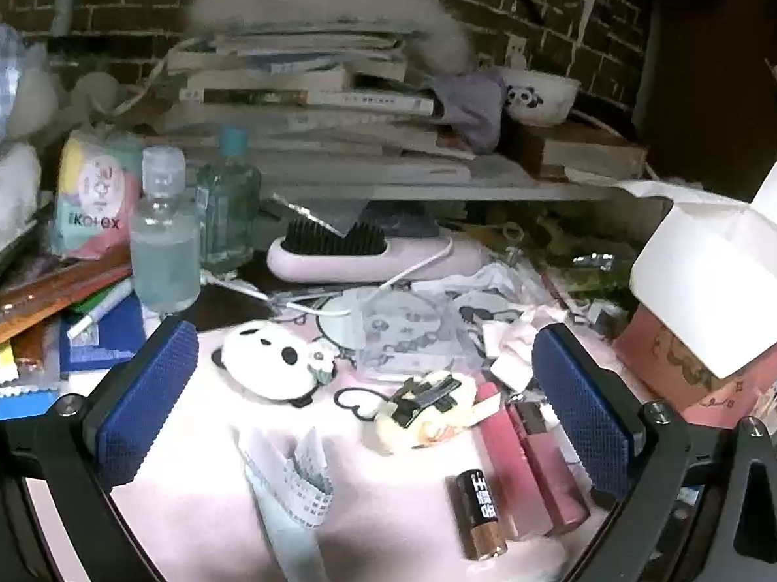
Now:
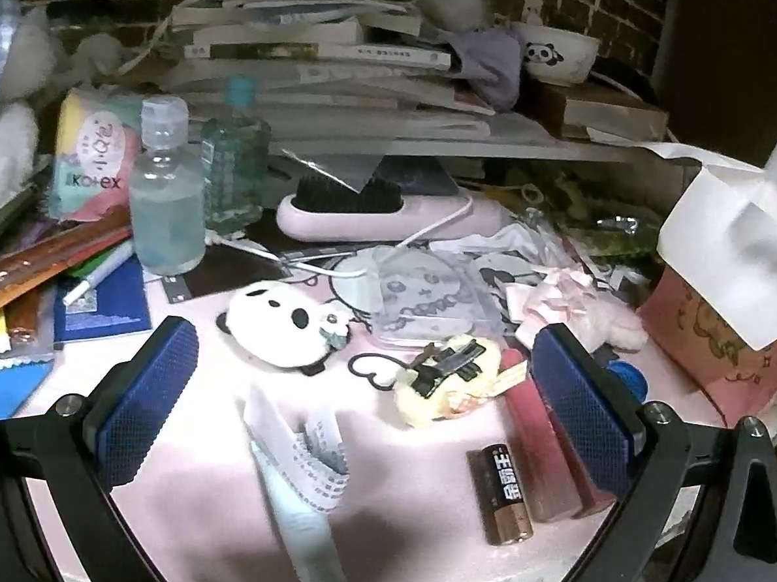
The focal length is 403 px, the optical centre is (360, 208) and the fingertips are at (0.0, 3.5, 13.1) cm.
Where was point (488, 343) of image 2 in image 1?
[464, 378]
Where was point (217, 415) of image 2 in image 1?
[214, 442]
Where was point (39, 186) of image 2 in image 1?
[41, 222]
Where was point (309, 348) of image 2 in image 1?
[297, 382]
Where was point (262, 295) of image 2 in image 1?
[254, 334]
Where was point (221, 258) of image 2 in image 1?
[215, 297]
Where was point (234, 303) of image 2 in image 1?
[228, 340]
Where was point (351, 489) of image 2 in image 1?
[336, 507]
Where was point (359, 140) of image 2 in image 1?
[345, 185]
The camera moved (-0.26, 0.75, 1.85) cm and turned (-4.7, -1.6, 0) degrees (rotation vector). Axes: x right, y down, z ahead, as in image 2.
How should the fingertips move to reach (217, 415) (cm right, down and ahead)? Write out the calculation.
Same point in image 1: (214, 442)
Lens distortion: too large to triangulate
Estimated depth ≈ 15.4 cm
Right of the camera ≈ -6.4 cm
Down from the camera ≈ 9.3 cm
From the fingertips = (right, down, depth) − fingertips = (-6.4, 9.3, 15.4) − (0.0, 3.5, 13.1) = (-6.4, 5.8, 2.3) cm
Between the fingers? no
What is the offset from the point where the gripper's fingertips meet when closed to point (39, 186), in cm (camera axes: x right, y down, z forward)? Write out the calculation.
Same point in image 1: (41, 222)
Lens distortion: noticeable, but triangulation still works here
Corrected for the turn = (41, 222) rotated by (4.7, 1.6, 0) degrees = (59, 189)
Disparity in x = 59 − 39 = 20 px
Pixels from centre = 59 − 360 = -301 px
Depth = (focal length × move right − pixels from centre × move ahead) ÷ disparity = (403 × (-0.26) − (-301) × 1.85) ÷ 20 = (-104.78 − (-556.85)) ÷ 20 = 452.07 ÷ 20 = 22.6 cm
Right of the camera ≈ -23.6 cm
Down from the camera ≈ -1.6 cm
From the fingertips = (right, down, depth) − fingertips = (-23.6, -1.6, 22.6) − (0.0, 3.5, 13.1) = (-23.6, -5.1, 9.5) cm
Between the fingers? no
